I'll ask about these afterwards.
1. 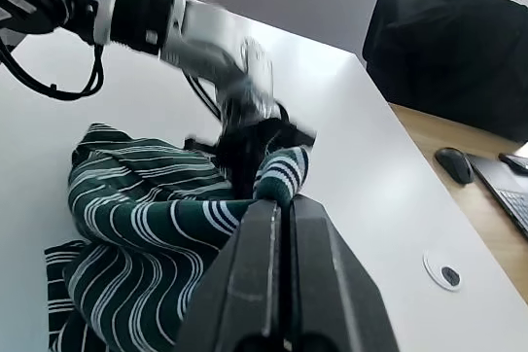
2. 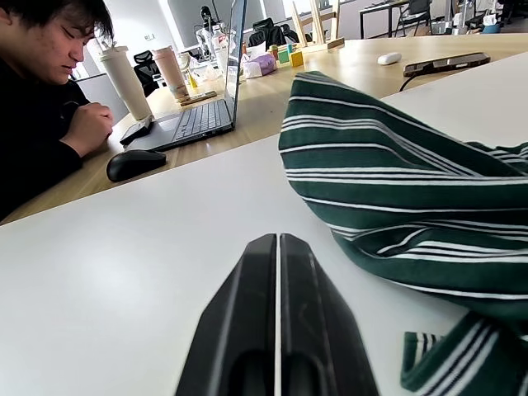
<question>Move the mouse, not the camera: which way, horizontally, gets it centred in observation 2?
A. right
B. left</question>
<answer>A.</answer>
